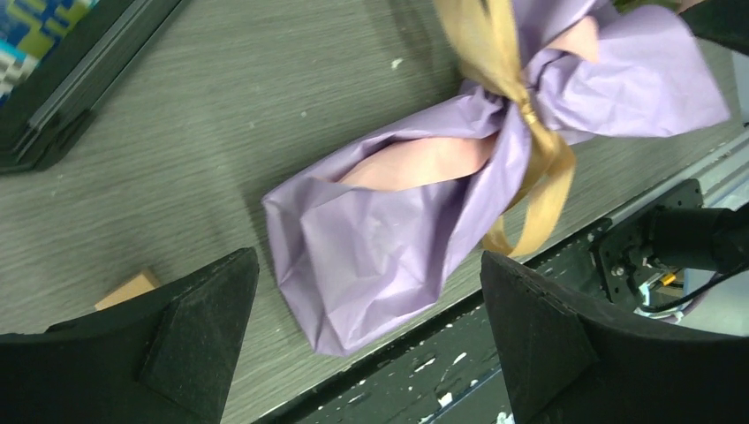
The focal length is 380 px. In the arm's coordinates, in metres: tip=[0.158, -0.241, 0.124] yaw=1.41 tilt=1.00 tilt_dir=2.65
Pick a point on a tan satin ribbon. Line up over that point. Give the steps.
Tan satin ribbon: at (480, 28)
Going straight down, the gripper lands at: (318, 252)
Offset right in the image: about 0.098 m
Offset up in the image: about 0.135 m
Image right, in the arm's axes = (cos(yaw), sin(yaw)) = (cos(1.41), sin(1.41)) = (0.160, 0.987)
Image up, in the arm's axes = (-sin(yaw), cos(yaw)) = (-0.987, 0.160)
Move = offset right * image right + offset up * image up = 0.098 * (0.160, 0.987) + 0.135 * (-0.987, 0.160) = (-0.118, 0.118) m
Goal = tip + move = (0.158, -0.241) + (-0.118, 0.118) = (0.040, -0.123) m
Length of the move = sqrt((-0.118)^2 + 0.118^2) = 0.167 m
Lined up before the move (within 0.02 m)? 0.167 >= 0.02, so no
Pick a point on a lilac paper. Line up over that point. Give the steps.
Lilac paper: at (370, 246)
Going straight down, the gripper lands at: (318, 252)
Offset right in the image: about 0.031 m
Offset up in the image: about 0.002 m
Image right, in the arm's axes = (cos(yaw), sin(yaw)) = (cos(1.41), sin(1.41)) = (0.160, 0.987)
Image up, in the arm's axes = (-sin(yaw), cos(yaw)) = (-0.987, 0.160)
Move = offset right * image right + offset up * image up = 0.031 * (0.160, 0.987) + 0.002 * (-0.987, 0.160) = (0.003, 0.031) m
Goal = tip + move = (0.158, -0.241) + (0.003, 0.031) = (0.161, -0.210) m
Length of the move = sqrt(0.003^2 + 0.031^2) = 0.031 m
Lined up before the move (within 0.02 m)? 0.031 >= 0.02, so no
